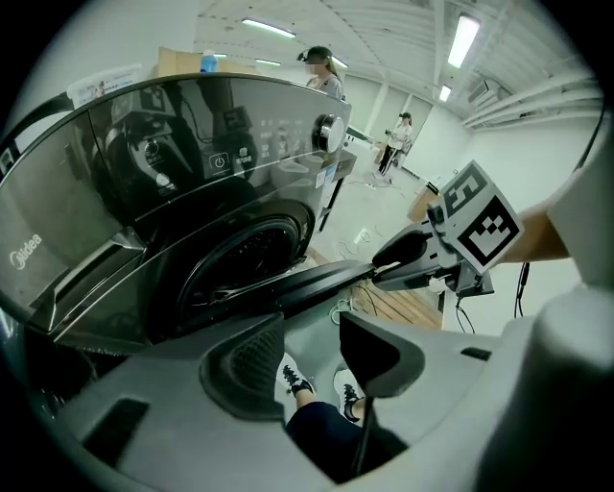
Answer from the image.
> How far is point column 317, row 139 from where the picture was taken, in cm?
20.2 cm
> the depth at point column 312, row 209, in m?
0.350 m
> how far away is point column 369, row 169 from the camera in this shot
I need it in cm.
309.1 cm
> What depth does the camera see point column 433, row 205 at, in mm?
140 mm
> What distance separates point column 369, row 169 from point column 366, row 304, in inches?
128.5 in
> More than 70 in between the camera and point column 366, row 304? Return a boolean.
false
